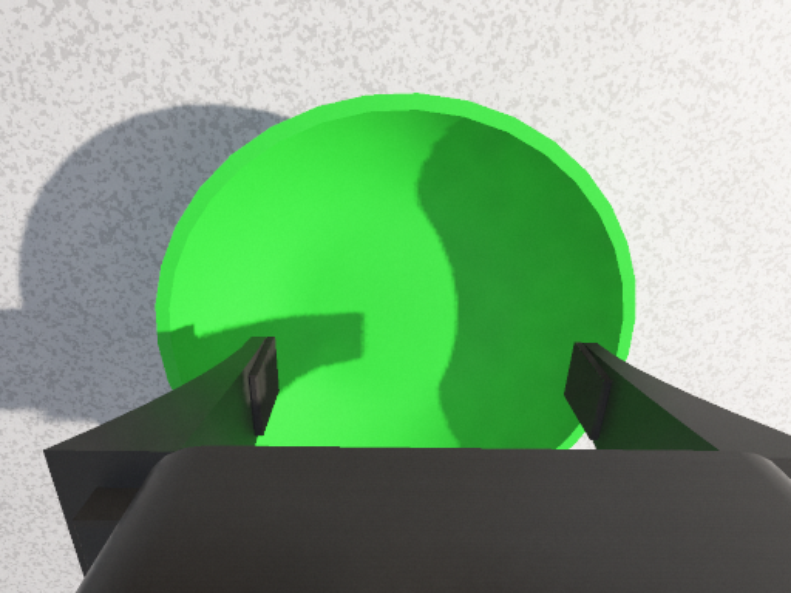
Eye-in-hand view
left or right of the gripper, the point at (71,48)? The point at (71,48)? left.
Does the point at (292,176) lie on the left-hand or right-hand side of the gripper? I'm going with left.
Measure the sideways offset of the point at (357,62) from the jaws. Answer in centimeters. Should be 1.5cm left.
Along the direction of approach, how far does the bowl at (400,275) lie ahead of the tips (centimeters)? Approx. 2.9cm.
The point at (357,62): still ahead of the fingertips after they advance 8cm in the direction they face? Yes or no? no
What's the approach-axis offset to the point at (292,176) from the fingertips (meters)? 0.017m from the fingertips.
